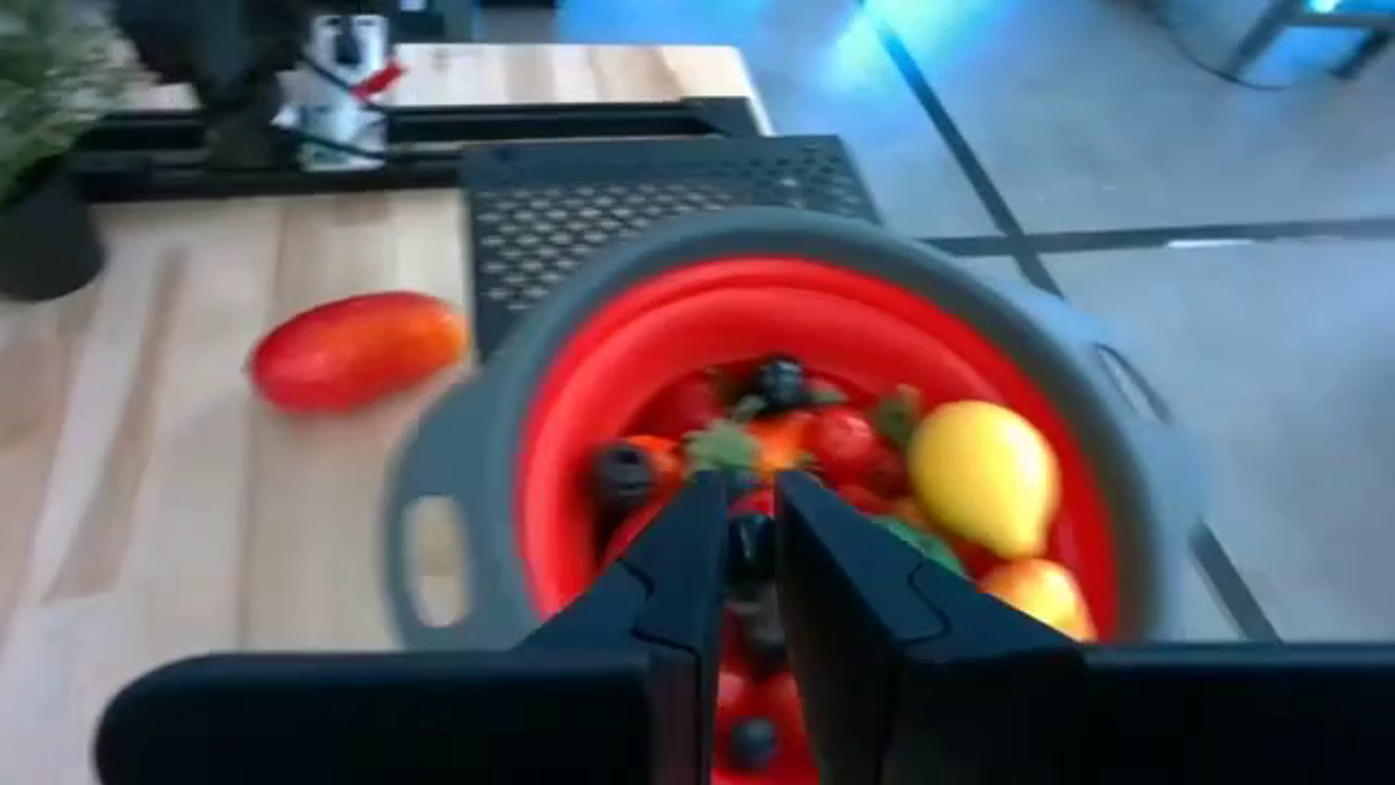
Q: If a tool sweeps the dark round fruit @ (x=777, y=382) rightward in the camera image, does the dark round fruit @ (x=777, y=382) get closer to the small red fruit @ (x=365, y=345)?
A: no
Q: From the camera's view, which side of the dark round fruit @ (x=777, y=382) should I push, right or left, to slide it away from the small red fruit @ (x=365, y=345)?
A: left
